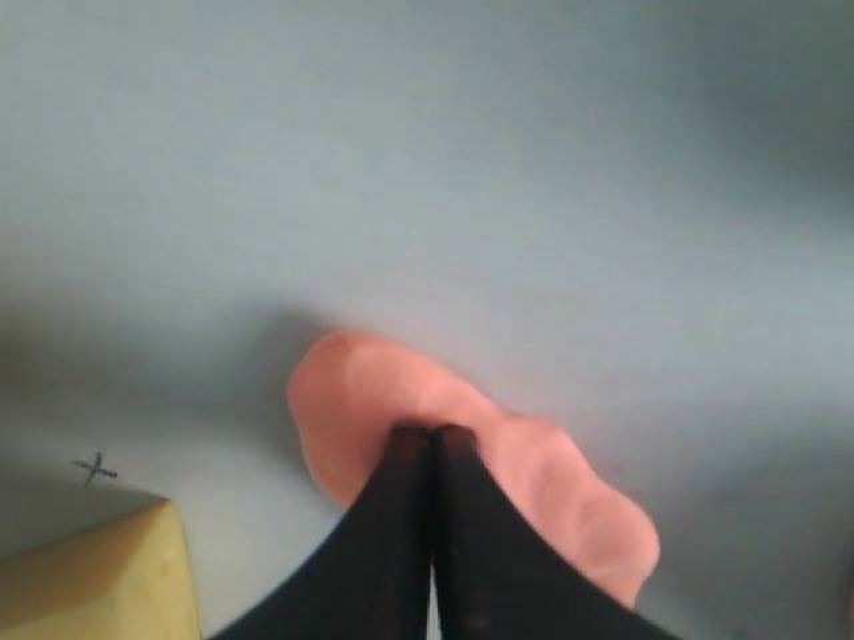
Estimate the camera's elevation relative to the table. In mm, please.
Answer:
126
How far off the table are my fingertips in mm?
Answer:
21
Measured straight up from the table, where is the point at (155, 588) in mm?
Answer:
17
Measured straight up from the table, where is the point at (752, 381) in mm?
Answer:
0
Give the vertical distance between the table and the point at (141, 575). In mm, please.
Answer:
20
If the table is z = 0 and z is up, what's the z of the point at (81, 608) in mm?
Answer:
30
